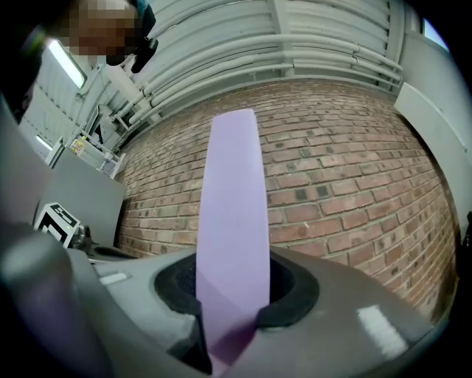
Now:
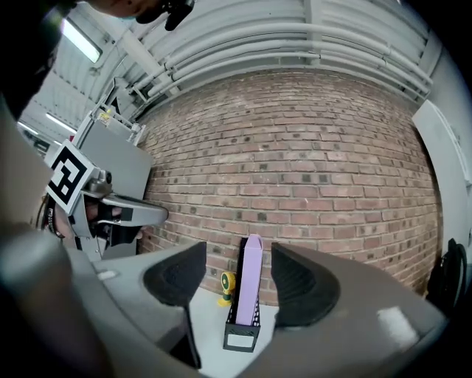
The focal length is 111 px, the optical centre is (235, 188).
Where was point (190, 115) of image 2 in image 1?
[166, 140]
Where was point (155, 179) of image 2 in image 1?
[129, 211]
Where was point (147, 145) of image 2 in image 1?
[126, 174]
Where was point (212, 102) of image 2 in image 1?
[188, 124]
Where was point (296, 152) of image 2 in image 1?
[283, 164]
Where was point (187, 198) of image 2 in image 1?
[157, 234]
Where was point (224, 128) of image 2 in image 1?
[198, 149]
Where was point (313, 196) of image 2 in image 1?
[314, 217]
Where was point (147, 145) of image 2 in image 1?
[125, 175]
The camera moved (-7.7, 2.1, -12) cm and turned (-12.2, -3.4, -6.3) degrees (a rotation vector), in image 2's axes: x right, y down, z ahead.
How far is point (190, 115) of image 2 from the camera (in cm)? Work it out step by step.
Same point in image 1: (166, 140)
Lens distortion: too large to triangulate
Depth: about 86.0 cm
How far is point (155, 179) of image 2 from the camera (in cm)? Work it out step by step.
Same point in image 1: (129, 211)
Lens distortion: too large to triangulate
Depth: about 76.5 cm
